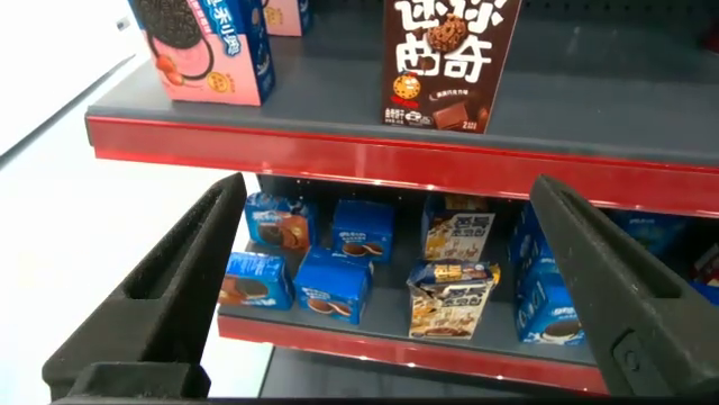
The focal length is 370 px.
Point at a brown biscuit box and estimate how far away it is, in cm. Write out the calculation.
Position in the image: (447, 35)
Endpoints: (384, 63), (502, 66)
Apparent size = √((502 - 384)² + (66 - 63)²) = 118 px
Actual size ≈ 8.5 cm
Depth = focal length × actual size / apparent size = 370 × 8.5 / 118 = 26.7 cm
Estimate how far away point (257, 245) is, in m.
0.687
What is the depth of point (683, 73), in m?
0.364
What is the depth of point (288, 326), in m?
0.594
